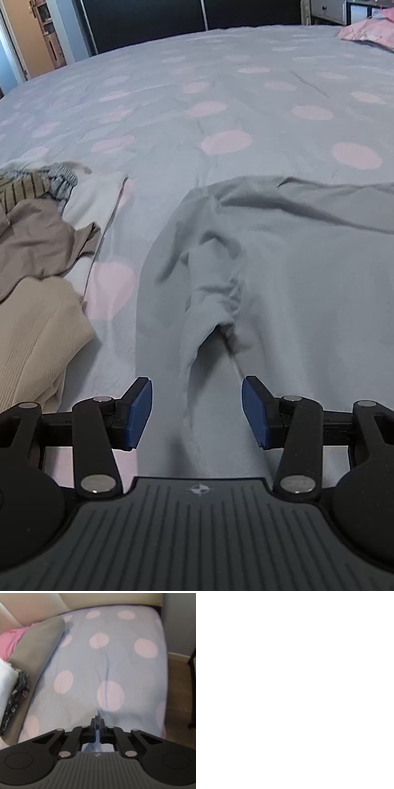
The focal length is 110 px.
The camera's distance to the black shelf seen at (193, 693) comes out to 0.605 m.
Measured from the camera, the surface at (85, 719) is 0.273 m away.
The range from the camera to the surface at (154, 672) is 0.268 m.
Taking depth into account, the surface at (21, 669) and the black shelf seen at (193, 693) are 1.013 m apart.
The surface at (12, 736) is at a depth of 0.287 m.
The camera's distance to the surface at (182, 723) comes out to 0.583 m.
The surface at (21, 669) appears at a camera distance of 0.336 m.
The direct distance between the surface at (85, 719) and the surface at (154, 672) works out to 0.215 m.
